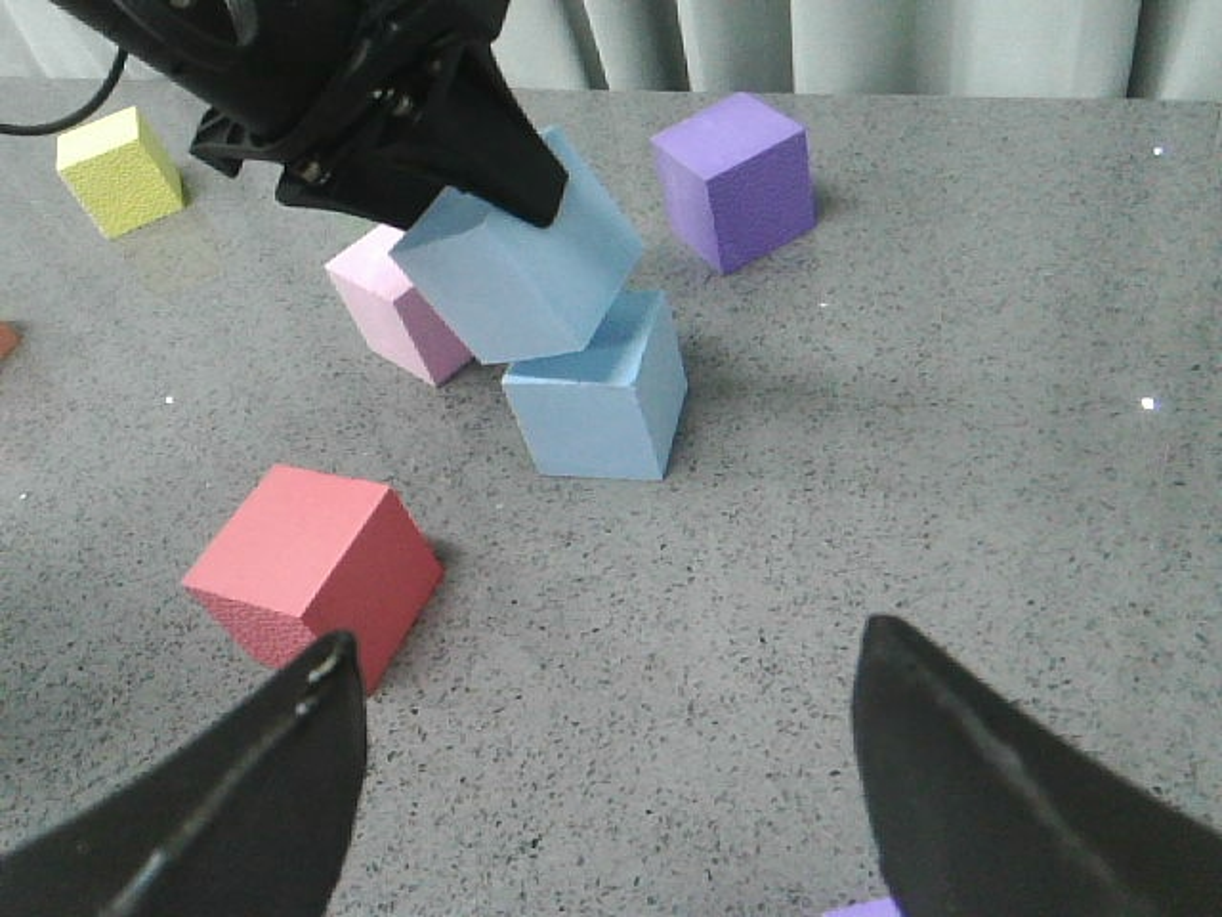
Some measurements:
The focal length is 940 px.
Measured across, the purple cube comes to 87 mm.
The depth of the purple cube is 469 mm.
